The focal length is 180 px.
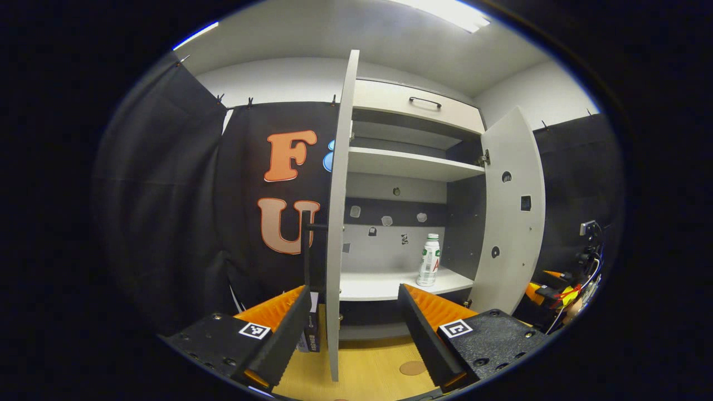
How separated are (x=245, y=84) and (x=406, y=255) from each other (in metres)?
1.631

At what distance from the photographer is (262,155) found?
81.2 cm

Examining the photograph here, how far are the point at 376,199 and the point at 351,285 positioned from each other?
389mm

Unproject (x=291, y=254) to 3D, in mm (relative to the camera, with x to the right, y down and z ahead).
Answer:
(-314, 293, 801)

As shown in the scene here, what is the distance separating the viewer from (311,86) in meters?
0.904

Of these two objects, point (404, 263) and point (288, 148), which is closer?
point (404, 263)

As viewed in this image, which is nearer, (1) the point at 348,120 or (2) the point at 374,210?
(1) the point at 348,120

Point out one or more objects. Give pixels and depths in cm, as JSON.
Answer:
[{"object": "drawer", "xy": [412, 109], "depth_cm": 45.3}, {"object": "white bottle", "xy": [429, 259], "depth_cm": 49.3}]

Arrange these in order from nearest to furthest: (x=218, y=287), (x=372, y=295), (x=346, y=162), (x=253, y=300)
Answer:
(x=346, y=162) < (x=372, y=295) < (x=218, y=287) < (x=253, y=300)

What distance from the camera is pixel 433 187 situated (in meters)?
0.743

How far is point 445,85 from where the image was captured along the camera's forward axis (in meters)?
1.202

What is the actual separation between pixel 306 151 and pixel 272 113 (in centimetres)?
38.5

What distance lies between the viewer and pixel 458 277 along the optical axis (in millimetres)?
545

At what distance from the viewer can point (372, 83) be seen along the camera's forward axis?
0.447m

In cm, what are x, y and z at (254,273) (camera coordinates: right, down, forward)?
(-54.5, 43.8, 78.1)

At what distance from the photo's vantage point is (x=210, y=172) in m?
0.704

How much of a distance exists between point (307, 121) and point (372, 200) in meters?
0.611

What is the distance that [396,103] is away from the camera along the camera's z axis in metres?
0.449
